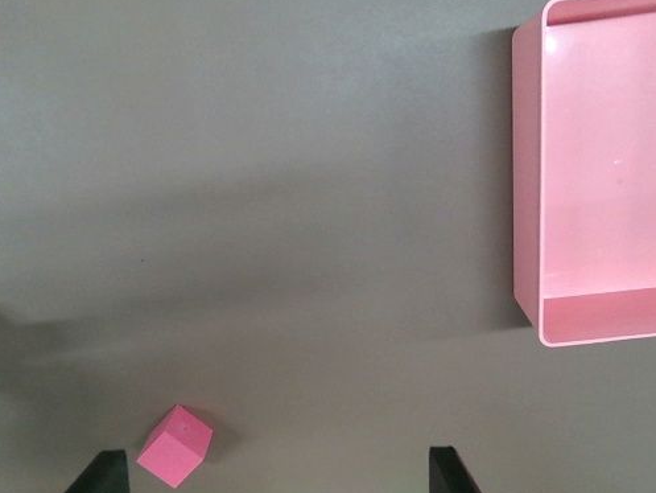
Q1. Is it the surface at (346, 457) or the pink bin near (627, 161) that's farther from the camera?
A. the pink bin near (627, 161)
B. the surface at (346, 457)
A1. B

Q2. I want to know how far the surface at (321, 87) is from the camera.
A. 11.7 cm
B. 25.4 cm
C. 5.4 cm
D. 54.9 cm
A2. D

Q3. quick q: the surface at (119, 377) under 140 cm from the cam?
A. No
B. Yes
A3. B

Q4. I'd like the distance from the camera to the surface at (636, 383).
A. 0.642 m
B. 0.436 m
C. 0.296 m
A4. A

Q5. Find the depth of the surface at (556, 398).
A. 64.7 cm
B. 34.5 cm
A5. A

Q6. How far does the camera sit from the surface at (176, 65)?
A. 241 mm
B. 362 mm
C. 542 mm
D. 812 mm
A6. C

